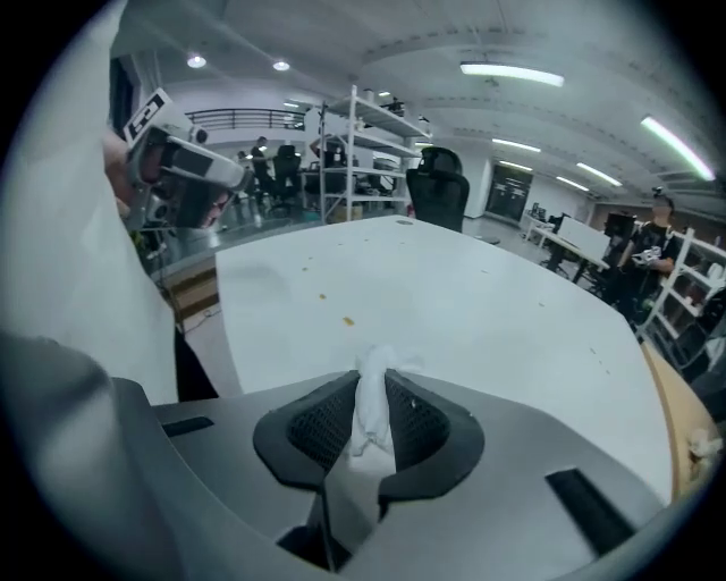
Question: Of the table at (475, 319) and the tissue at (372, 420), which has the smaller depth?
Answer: Closer: the tissue

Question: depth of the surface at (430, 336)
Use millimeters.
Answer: 158 mm.

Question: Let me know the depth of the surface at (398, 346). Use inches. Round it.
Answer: It's roughly 6 in from the lens.

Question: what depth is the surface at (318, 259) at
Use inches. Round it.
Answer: That's 11 in.

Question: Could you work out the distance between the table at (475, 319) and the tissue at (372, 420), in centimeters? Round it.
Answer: Approximately 15 cm.

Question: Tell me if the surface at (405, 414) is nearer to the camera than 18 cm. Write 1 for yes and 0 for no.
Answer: 1

